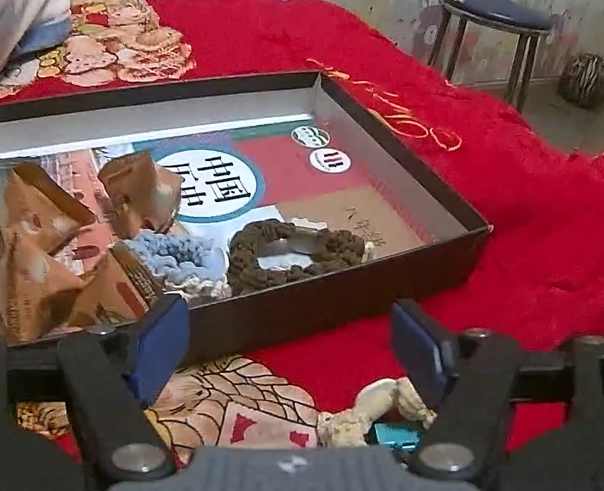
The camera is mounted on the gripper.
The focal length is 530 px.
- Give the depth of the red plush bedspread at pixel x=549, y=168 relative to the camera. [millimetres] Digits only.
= 421
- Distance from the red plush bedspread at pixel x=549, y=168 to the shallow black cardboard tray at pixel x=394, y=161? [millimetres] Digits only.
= 164
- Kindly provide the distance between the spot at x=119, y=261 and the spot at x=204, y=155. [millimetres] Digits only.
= 165
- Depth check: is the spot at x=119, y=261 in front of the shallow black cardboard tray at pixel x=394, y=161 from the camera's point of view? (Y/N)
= Y.
